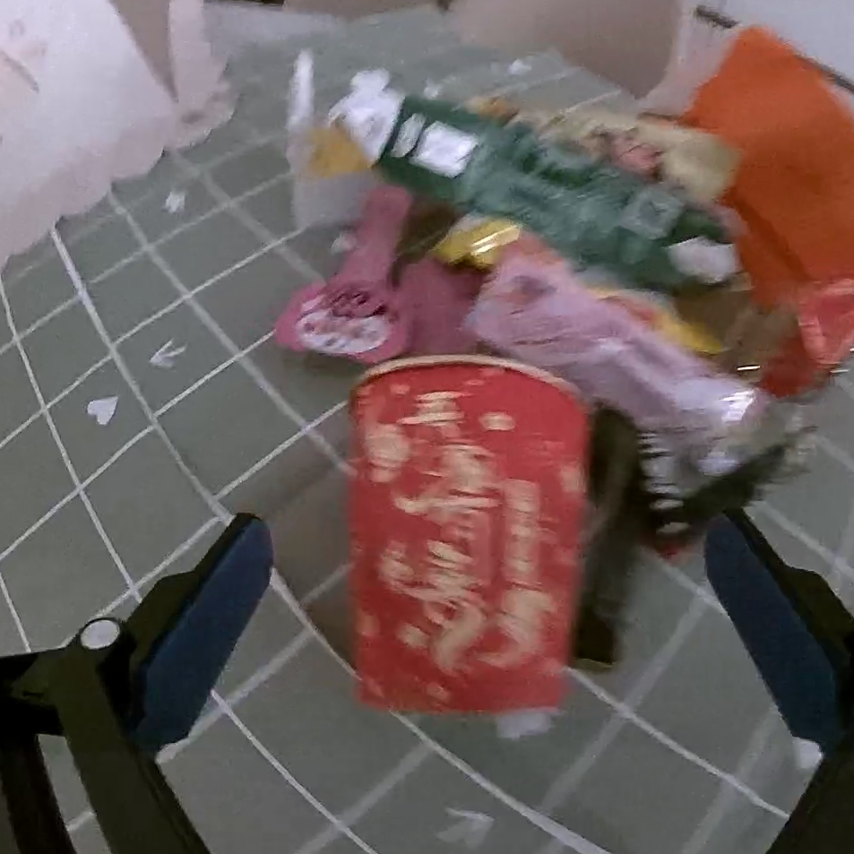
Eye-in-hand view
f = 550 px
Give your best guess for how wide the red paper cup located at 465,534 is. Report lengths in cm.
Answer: 6 centimeters
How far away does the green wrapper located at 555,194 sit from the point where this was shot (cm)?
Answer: 19 centimeters
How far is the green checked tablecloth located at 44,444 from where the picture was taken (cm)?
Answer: 16 centimeters
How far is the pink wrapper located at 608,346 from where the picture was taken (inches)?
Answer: 7 inches
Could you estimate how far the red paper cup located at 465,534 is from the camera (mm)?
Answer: 115 millimeters
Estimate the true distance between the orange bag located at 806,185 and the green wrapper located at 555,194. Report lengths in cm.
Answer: 11 centimeters
